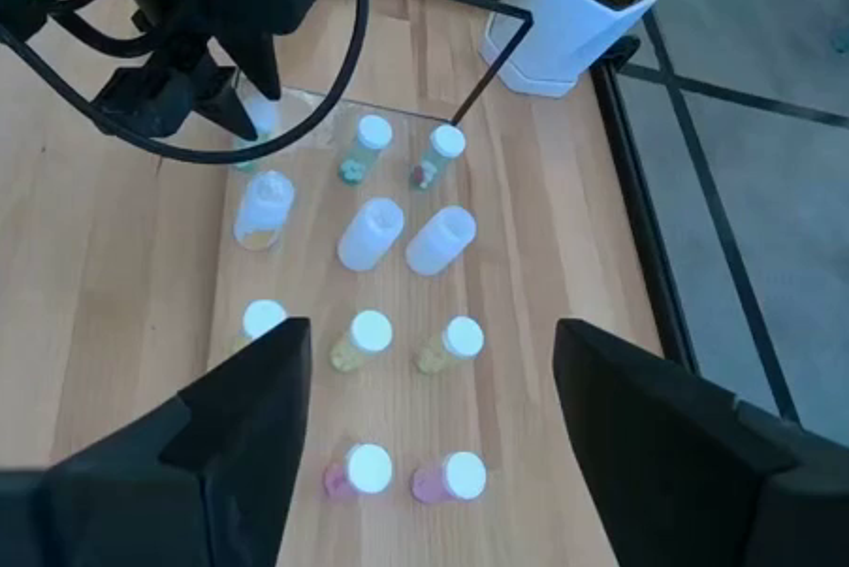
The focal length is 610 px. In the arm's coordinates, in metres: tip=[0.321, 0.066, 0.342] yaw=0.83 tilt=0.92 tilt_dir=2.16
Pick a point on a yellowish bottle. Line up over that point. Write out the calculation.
Yellowish bottle: at (454, 347)
Where the gripper would land: (228, 527)
Error right in the picture ≈ 0.123 m
Error up in the picture ≈ 0.103 m
Picture right, in the arm's axes = (cos(yaw), sin(yaw)) = (cos(0.83), sin(0.83)) = (0.675, 0.738)
Picture up, in the arm's axes = (-sin(yaw), cos(yaw)) = (-0.738, 0.675)
Move = error right · picture right + error up · picture up = 0.123 · (0.675, 0.738) + 0.103 · (-0.738, 0.675) = (0.007, 0.160) m
New position = tip + move = (0.321, 0.066) + (0.007, 0.160) = (0.328, 0.226) m
Length of the move = √(0.007² + 0.160²) = 0.160 m
Lined up already (within 0.02 m)? 0.160 ≥ 0.02, so no
